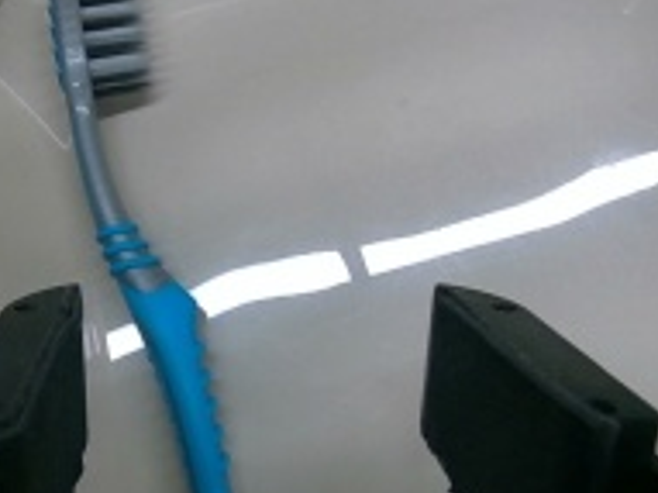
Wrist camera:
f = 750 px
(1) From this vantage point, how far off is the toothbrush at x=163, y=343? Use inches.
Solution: 5.1 in
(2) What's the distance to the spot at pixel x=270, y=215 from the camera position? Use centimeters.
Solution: 14.5 cm
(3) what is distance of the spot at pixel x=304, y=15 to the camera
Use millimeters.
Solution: 156 mm
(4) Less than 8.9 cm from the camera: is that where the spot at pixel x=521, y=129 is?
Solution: No
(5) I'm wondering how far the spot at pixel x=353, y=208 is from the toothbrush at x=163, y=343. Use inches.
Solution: 1.7 in
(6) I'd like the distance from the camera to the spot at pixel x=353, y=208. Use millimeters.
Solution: 146 mm
